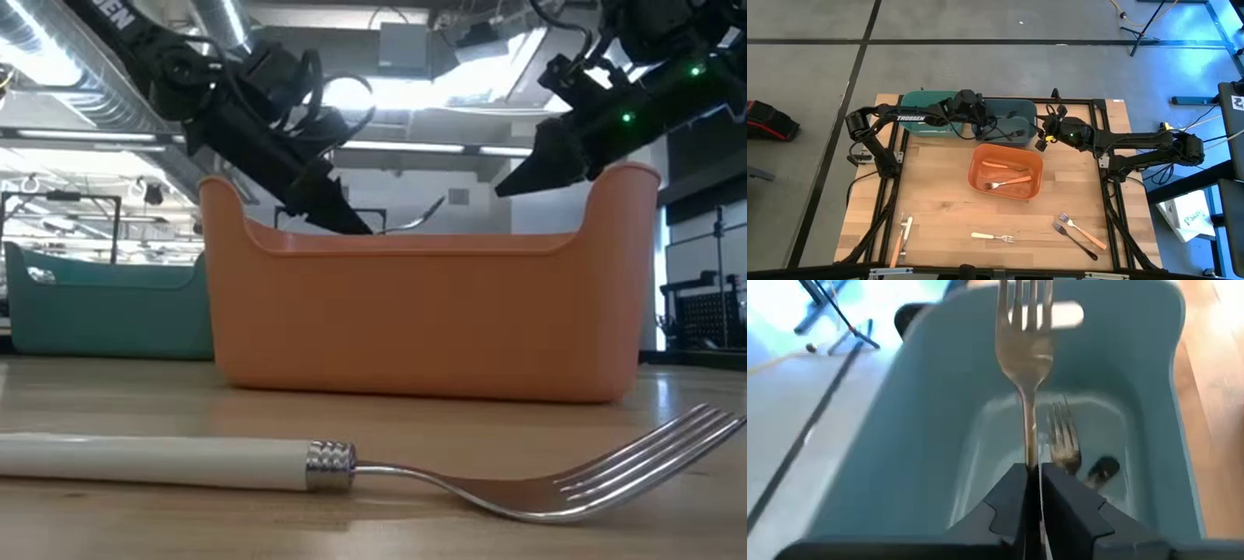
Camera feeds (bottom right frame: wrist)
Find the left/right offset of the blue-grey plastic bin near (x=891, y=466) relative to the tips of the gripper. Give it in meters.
left: 0.080
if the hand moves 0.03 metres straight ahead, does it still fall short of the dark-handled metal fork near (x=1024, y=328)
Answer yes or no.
no
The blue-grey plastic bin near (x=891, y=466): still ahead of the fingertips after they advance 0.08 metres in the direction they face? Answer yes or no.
no
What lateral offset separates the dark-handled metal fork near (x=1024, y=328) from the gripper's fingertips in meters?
left: 0.003
